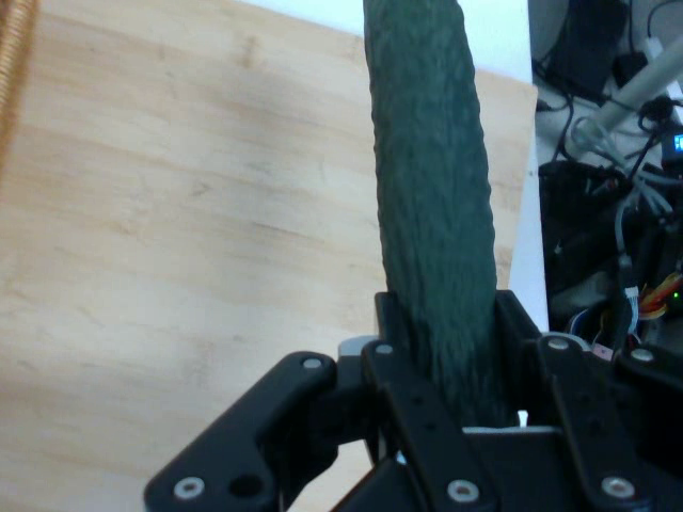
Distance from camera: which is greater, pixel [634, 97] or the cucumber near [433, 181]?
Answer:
Pixel [634, 97]
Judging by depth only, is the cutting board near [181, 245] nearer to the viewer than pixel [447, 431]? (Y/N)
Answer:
N
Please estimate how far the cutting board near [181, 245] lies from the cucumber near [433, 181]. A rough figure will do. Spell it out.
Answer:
Twenty-one centimetres
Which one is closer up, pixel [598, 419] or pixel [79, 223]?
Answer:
Pixel [598, 419]
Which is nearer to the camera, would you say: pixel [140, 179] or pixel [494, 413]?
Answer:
Pixel [494, 413]
